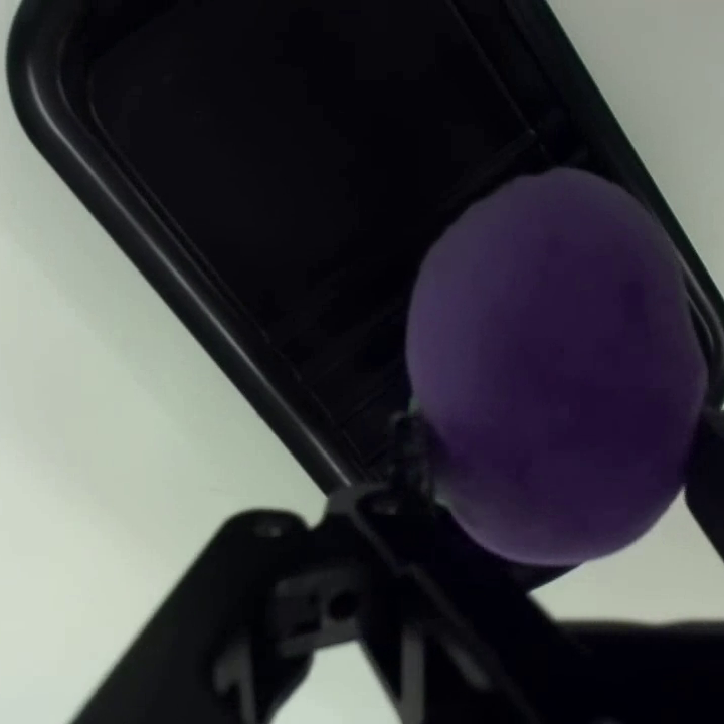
Does a 0.04 m opening suffice to grasp the purple plush toy across its width? Reply YES or NO. NO
Estimate how far from the lens the oven tray is. I need it in meters. 0.242
